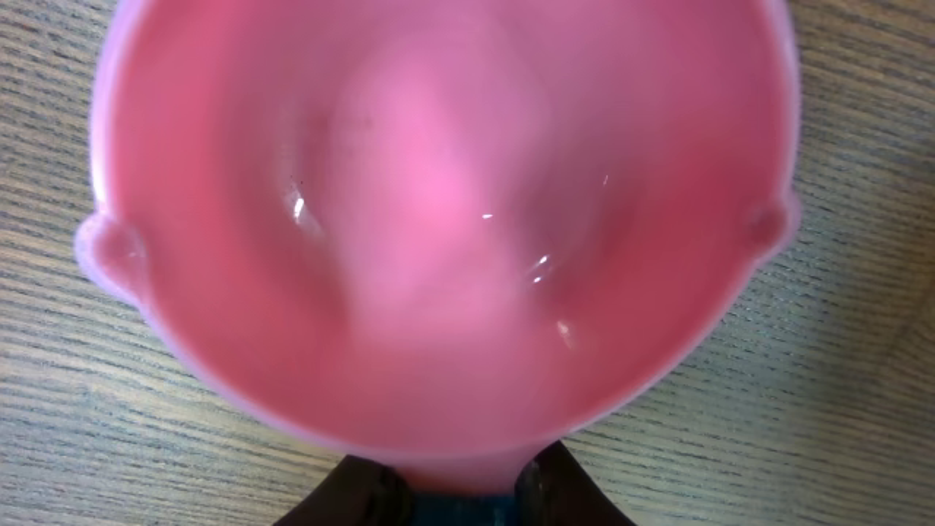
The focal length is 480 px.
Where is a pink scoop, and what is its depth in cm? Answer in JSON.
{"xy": [437, 233], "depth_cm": 8.9}
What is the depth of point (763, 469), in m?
0.115
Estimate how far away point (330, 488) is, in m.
0.062
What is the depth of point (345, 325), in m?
0.092
